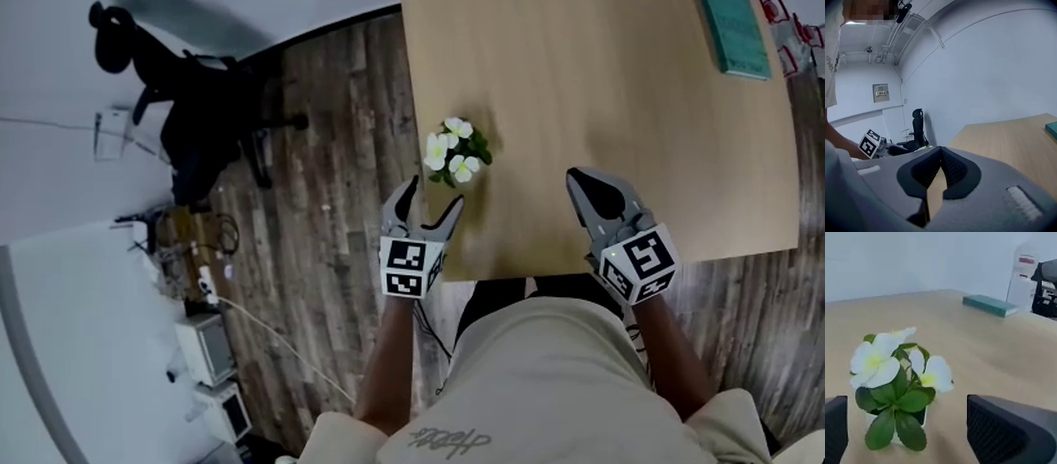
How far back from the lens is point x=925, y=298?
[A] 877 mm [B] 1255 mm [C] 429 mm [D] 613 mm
[A] 877 mm
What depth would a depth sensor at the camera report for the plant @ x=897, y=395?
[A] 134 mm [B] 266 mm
[A] 134 mm
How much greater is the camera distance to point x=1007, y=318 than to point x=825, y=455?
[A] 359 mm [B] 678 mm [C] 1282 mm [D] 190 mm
[B] 678 mm
